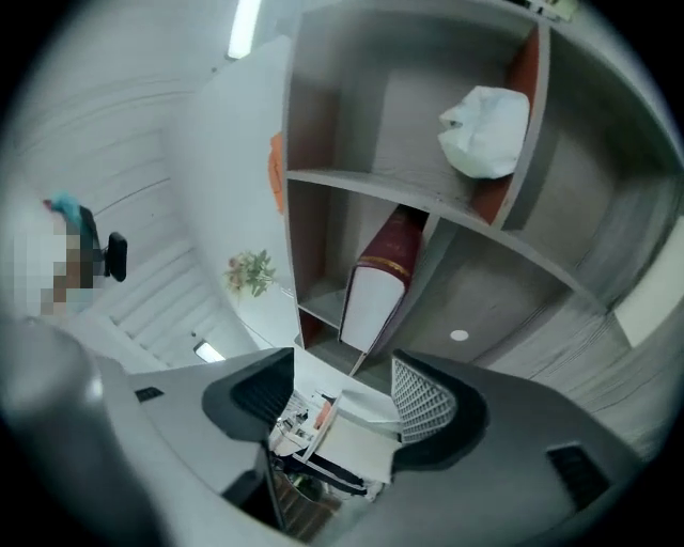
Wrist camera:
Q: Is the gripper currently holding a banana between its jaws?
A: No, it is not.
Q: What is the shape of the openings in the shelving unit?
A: The openings are rectangular, although the lens makes them appear curved.
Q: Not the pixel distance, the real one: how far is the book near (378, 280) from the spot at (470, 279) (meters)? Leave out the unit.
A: 0.304
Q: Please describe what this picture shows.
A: A wide-angle view past two dark-padded gripper jaws shows a grey shelving unit holding a thick dark red book and a crumpled white item, with a cluttered room beyond.
